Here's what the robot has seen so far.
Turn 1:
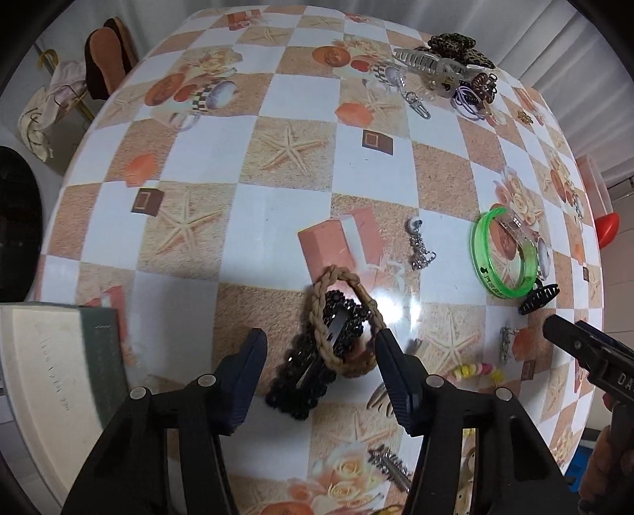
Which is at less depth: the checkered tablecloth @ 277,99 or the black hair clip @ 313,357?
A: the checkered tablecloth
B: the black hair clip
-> B
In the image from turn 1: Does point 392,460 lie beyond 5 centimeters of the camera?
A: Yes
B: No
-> A
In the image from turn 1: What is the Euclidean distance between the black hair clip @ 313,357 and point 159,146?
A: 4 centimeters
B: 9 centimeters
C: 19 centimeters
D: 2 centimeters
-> C
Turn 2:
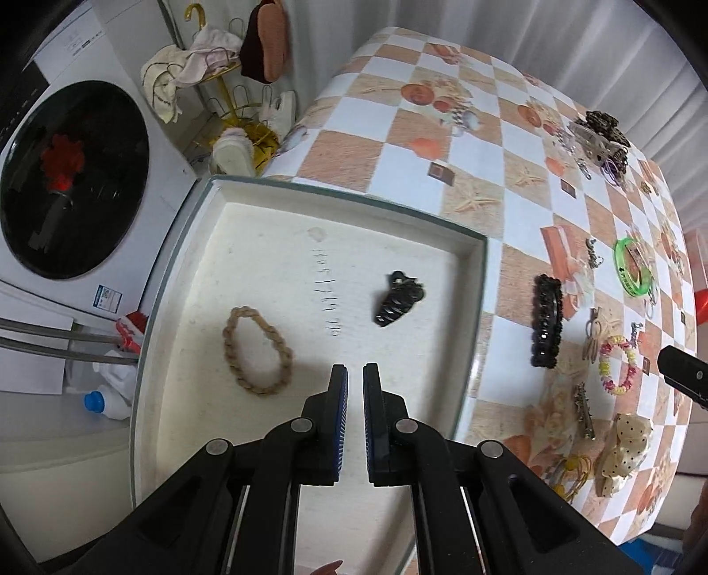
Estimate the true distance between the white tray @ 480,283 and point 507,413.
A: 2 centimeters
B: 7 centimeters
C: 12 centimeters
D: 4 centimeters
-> C
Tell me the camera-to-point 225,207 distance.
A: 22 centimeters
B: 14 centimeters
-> A
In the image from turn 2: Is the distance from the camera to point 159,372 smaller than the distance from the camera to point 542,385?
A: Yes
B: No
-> A
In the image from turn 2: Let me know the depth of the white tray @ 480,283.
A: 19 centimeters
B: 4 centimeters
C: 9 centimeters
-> A
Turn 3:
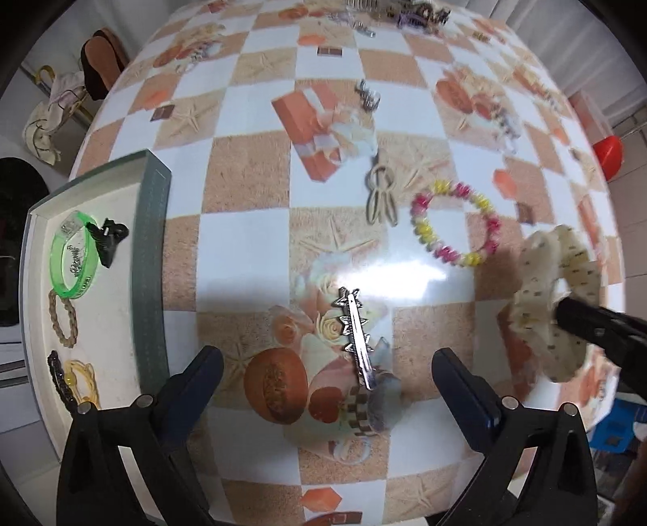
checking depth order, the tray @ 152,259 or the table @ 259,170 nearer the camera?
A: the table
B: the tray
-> B
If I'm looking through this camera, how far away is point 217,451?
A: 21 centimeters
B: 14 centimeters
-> B
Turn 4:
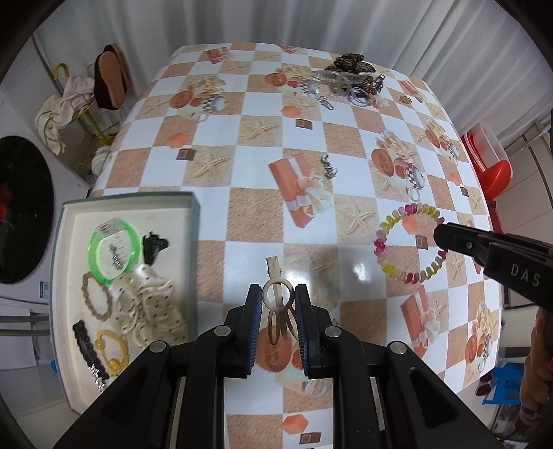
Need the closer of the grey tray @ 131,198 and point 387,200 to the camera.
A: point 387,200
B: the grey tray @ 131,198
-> B
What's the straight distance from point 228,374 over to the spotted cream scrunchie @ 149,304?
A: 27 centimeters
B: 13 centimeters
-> B
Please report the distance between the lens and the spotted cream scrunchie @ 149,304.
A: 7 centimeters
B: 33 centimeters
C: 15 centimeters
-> C
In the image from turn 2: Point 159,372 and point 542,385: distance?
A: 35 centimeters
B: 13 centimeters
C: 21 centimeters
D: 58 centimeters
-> A
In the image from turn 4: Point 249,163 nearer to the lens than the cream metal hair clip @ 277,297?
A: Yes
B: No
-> B
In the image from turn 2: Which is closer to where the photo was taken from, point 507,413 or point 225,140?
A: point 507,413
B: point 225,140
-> A
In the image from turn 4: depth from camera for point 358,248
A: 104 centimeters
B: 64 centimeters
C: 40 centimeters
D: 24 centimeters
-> D
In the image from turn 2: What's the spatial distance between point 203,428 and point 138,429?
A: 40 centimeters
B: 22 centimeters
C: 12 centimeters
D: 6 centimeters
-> D
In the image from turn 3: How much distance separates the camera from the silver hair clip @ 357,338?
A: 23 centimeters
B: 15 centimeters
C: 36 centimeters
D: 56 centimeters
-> B
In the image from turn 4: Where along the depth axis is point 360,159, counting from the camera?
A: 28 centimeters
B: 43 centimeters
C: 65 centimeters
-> A
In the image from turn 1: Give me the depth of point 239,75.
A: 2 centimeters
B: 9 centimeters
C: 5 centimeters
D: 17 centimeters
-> D
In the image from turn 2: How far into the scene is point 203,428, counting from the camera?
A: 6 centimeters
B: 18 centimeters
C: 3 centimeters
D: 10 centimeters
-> B
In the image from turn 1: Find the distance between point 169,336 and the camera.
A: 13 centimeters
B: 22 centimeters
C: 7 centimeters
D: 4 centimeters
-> A
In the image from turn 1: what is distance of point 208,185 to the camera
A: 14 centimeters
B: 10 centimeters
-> A
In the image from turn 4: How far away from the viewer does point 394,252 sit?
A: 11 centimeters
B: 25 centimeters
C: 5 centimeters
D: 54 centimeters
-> B
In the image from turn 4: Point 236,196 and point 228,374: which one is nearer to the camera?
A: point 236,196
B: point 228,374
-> B
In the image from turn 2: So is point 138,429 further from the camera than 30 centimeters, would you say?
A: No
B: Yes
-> A
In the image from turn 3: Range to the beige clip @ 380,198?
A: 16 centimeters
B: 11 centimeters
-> A
